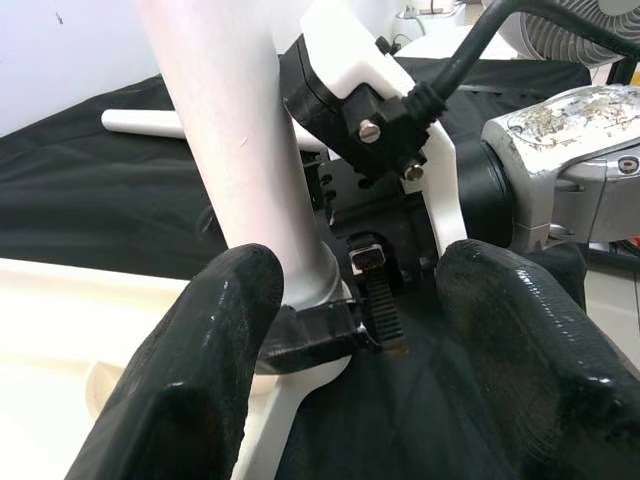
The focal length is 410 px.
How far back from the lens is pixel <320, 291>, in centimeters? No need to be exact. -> 16 centimetres
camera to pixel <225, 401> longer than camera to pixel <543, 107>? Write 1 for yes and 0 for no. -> 0
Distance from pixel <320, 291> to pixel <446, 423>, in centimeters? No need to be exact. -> 7 centimetres
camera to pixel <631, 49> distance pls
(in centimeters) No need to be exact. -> 15 centimetres
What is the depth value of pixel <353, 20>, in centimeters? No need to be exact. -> 11 centimetres
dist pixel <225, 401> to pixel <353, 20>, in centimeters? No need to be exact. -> 11 centimetres
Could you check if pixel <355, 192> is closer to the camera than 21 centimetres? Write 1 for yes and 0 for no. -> 1
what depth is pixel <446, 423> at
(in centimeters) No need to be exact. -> 16 centimetres
